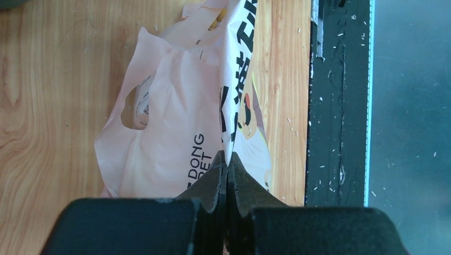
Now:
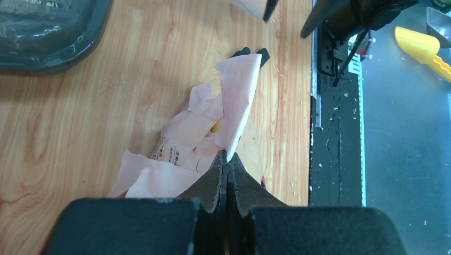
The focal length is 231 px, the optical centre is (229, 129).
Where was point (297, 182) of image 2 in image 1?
[295, 118]
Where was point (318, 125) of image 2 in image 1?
[319, 55]
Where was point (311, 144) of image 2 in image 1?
[311, 77]
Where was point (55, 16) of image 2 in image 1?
out of view
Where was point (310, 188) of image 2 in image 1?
[309, 123]
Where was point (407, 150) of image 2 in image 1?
[423, 78]
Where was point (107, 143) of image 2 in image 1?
[84, 85]
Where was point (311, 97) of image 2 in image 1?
[312, 22]
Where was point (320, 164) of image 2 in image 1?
[321, 98]
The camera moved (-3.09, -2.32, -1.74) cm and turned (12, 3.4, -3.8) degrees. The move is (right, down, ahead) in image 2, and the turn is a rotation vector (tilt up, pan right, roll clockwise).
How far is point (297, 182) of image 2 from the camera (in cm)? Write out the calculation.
Match in image 1: (295, 118)
Lens distortion: small
Without the rotation = (295, 118) rotated by (-12, -3.4, 3.8) degrees = (280, 170)
Parallax in x = 280 − 297 = -17 px
Pixels from centre = 280 − 229 = 51 px
Depth = (focal length × move right − pixels from centre × move ahead) / parallax = (231 × (-3.09) − 51 × (-1.74)) / (-17) = (-713.79 − (-88.74)) / (-17) = -625.05 / (-17) = 36.8 cm
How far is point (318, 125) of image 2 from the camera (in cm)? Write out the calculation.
Match in image 1: (319, 55)
Lens distortion: small
Without the rotation = (319, 55) rotated by (-12, -3.4, 3.8) degrees = (303, 112)
Parallax in x = 303 − 318 = -15 px
Pixels from centre = 303 − 229 = 74 px
Depth = (focal length × move right − pixels from centre × move ahead) / parallax = (231 × (-3.09) − 74 × (-1.74)) / (-15) = (-713.79 − (-128.76)) / (-15) = -585.03 / (-15) = 39.0 cm
